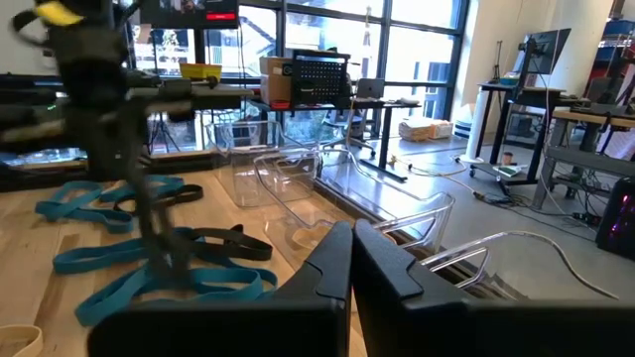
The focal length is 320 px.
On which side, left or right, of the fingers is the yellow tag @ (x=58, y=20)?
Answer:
Left
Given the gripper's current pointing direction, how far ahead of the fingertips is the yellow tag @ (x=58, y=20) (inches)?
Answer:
Approx. 8.5 in
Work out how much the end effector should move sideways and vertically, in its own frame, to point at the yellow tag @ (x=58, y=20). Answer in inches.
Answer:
9.6 in to the left / 3.5 in up
